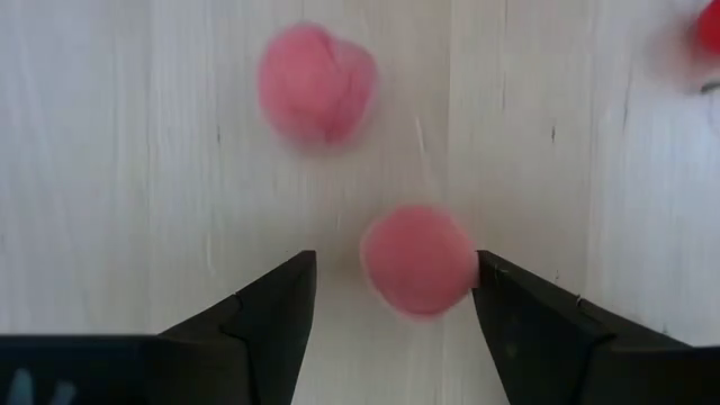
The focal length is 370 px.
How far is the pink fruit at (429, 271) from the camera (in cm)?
10.2
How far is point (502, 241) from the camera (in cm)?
11.7
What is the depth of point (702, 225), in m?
0.118
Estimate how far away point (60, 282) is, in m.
0.112
